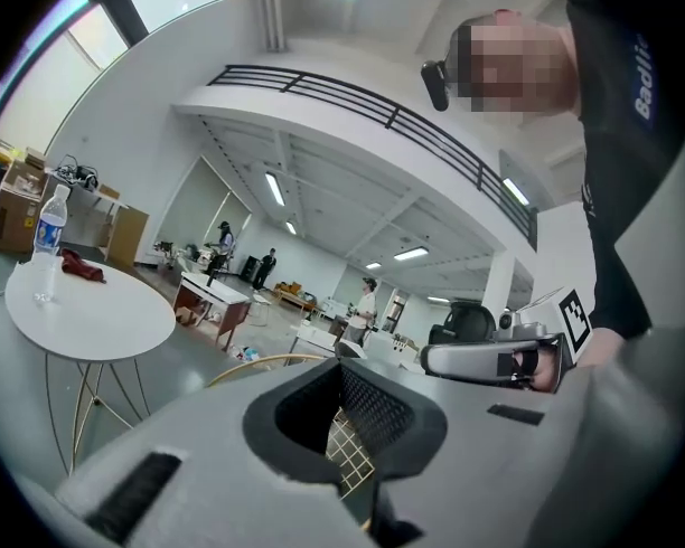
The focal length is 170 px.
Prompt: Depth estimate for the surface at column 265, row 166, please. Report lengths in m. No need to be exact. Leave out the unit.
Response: 2.76

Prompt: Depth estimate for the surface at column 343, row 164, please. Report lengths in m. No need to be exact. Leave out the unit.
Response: 2.20

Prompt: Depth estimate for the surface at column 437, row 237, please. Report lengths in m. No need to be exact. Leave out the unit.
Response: 2.97

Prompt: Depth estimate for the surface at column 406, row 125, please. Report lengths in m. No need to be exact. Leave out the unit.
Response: 1.81

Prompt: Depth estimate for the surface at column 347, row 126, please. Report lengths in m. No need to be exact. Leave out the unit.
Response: 1.50

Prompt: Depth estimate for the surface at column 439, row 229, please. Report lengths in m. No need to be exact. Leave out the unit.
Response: 2.69

